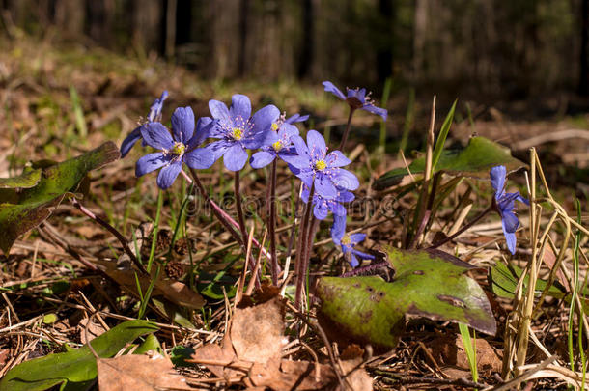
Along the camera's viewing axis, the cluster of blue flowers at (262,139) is 9 inches out.
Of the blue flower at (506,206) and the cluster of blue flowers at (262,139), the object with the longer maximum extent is the cluster of blue flowers.
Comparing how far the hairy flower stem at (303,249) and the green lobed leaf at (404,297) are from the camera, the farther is the hairy flower stem.
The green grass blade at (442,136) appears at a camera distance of 10 inches.
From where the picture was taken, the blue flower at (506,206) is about 9 inches away.
